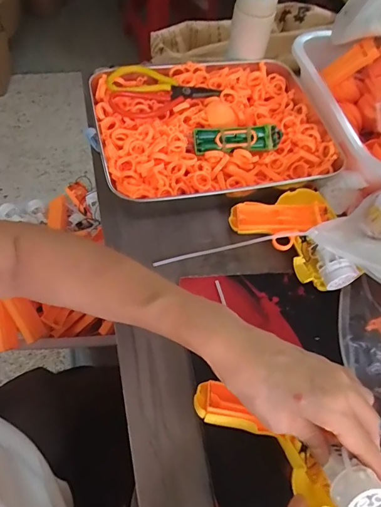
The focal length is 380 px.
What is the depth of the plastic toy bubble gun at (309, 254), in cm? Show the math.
Endpoints: (241, 202), (349, 284)
Actual span ≈ 16.0 cm
Span in the image = √((349 − 241)² + (284 − 202)²) = 136 px
Depth = focal length × actual span ÷ span in the image = 380 × 16.0 ÷ 136 = 44.7 cm
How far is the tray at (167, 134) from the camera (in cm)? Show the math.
Endpoints: (100, 143), (322, 123)
Actual span ≈ 30.6 cm
Span in the image = √((322 − 100)² + (143 − 123)²) = 223 px
Depth = focal length × actual span ÷ span in the image = 380 × 30.6 ÷ 223 = 52.1 cm
